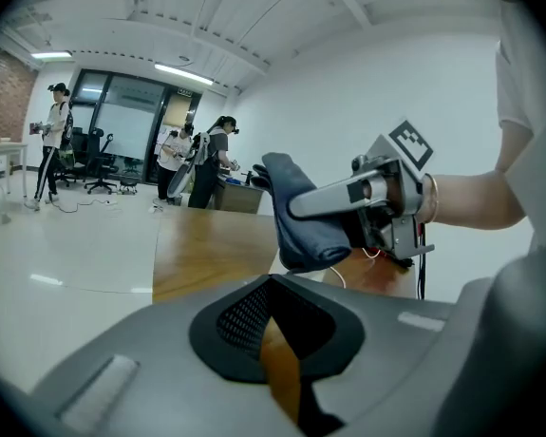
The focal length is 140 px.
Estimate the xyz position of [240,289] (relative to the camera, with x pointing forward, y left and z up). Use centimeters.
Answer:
(8.5, 2.0, -4.5)

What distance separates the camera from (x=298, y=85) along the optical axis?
1314 mm

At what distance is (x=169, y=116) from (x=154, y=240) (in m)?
3.359

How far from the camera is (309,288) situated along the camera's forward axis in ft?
0.280

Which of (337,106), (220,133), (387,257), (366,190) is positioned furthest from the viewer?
(220,133)

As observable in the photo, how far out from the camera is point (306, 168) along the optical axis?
4.111 ft

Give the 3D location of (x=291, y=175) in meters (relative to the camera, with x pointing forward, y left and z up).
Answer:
(0.163, -0.021, 0.050)

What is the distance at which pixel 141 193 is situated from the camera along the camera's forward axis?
2159 millimetres

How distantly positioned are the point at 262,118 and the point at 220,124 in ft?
2.338

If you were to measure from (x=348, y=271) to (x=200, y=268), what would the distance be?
0.343m

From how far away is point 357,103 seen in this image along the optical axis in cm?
85.4

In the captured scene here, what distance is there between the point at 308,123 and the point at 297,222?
4.849 ft

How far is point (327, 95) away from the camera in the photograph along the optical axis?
1051mm

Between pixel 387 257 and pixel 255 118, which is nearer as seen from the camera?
pixel 387 257

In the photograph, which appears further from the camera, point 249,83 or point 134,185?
point 249,83

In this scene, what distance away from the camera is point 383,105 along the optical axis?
0.712 metres

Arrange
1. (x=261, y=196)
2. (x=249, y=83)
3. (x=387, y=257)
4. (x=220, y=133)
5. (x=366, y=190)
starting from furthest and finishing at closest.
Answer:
1. (x=249, y=83)
2. (x=261, y=196)
3. (x=220, y=133)
4. (x=387, y=257)
5. (x=366, y=190)

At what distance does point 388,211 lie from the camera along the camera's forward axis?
0.147 m

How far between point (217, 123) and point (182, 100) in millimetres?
2624

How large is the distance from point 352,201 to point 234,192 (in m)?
1.425

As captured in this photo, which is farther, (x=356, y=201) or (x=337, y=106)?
(x=337, y=106)

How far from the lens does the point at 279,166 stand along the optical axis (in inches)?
6.46

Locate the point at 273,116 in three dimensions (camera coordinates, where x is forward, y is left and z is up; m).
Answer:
(1.643, -0.026, 1.357)
